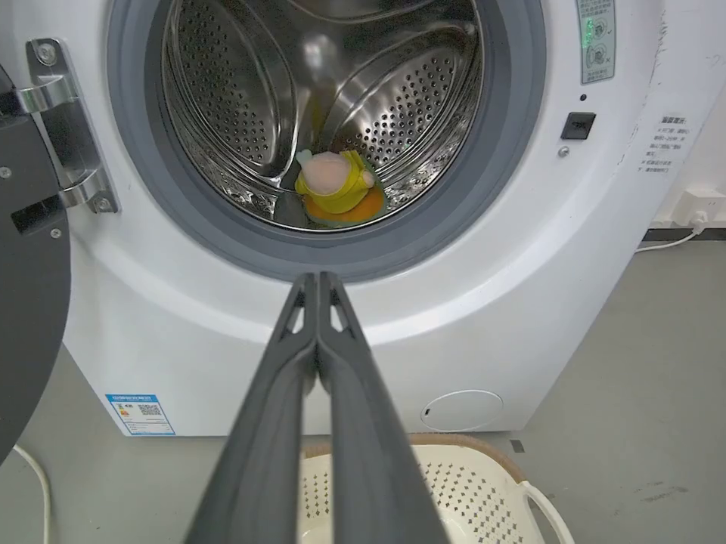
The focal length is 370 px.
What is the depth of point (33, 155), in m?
0.256
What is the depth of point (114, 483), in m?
0.527
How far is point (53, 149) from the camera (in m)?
0.301
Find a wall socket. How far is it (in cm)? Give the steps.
Position in the image: (701, 199)
Edges: (687, 225), (708, 188)
Apparent span = √((708 - 687)² + (225 - 188)²) = 43 px
Physical span ≈ 10.3 cm
Depth = focal length × physical span / apparent span = 370 × 10.3 / 43 = 88.6 cm
